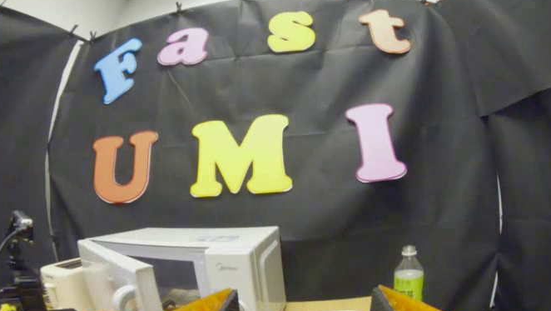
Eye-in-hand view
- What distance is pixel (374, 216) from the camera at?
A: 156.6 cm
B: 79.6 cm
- B
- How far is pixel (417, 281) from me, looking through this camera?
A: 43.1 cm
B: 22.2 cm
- A
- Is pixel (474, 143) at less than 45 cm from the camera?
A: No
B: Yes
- A
